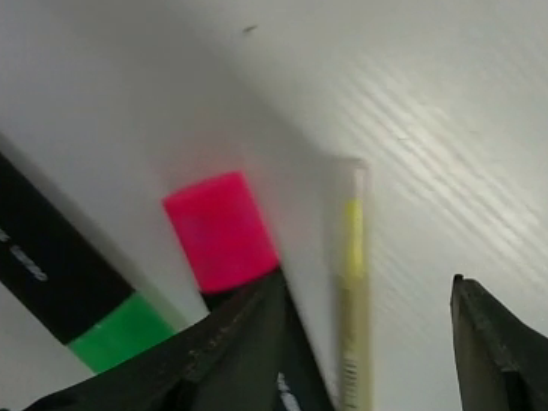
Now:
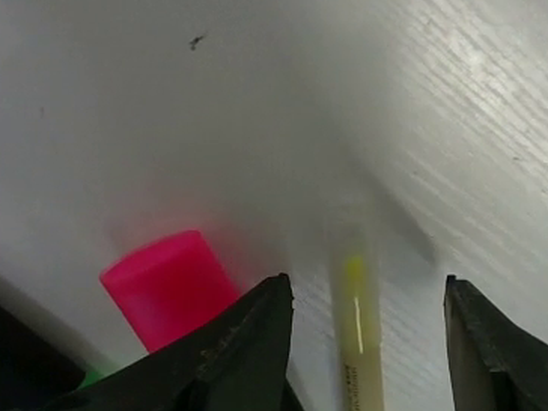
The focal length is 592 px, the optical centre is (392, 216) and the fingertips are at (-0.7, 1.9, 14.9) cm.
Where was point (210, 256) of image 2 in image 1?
[248, 191]
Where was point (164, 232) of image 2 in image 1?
[212, 172]
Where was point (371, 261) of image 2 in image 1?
[367, 205]
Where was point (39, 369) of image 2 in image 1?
[102, 277]
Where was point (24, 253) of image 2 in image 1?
[97, 180]
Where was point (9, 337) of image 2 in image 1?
[81, 249]
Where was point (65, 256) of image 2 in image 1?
[129, 187]
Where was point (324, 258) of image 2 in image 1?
[333, 198]
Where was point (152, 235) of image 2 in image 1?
[202, 174]
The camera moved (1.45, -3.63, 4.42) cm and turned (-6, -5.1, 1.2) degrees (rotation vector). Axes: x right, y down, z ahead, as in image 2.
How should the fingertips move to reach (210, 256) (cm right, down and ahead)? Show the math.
Same point in image 1: (248, 191)
Lens distortion: small
Corrected for the turn = (248, 191) rotated by (6, 5.1, -1.2) degrees = (301, 132)
Shift in y = 132 - 256 = -124 px
Pixels from centre = 132 - 216 = -84 px
Depth = (focal length * move down - pixels from centre * move ahead) / shift = (592 * (-3.63) - (-84) * 4.42) / (-124) = (-2148.96 - (-371.28)) / (-124) = -1777.68 / (-124) = 14.3 cm
Right of the camera = (x - centre x) * depth / focal length = (210 - 392) * 14.3 / 592 = -4.4 cm
Down from the camera = (y - centre y) * depth / focal length = (256 - 216) * 14.3 / 592 = 1.0 cm
From the fingertips = (right, down, depth) - fingertips = (-4.4, 1.0, 14.3) - (-0.7, 1.9, 14.9) = (-3.7, -0.9, -0.6) cm
Between the fingers? maybe
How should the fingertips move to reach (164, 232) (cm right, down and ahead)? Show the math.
Same point in image 1: (212, 172)
Lens distortion: small
Corrected for the turn = (212, 172) rotated by (6, 5.1, -1.2) degrees = (265, 114)
Shift in y = 114 - 232 = -118 px
Pixels from centre = 114 - 216 = -102 px
Depth = (focal length * move down - pixels from centre * move ahead) / shift = (592 * (-3.63) - (-102) * 4.42) / (-118) = (-2148.96 - (-450.84)) / (-118) = -1698.12 / (-118) = 14.4 cm
Right of the camera = (x - centre x) * depth / focal length = (164 - 392) * 14.4 / 592 = -5.5 cm
Down from the camera = (y - centre y) * depth / focal length = (232 - 216) * 14.4 / 592 = 0.4 cm
From the fingertips = (right, down, depth) - fingertips = (-5.5, 0.4, 14.4) - (-0.7, 1.9, 14.9) = (-4.8, -1.5, -0.5) cm
Between the fingers? maybe
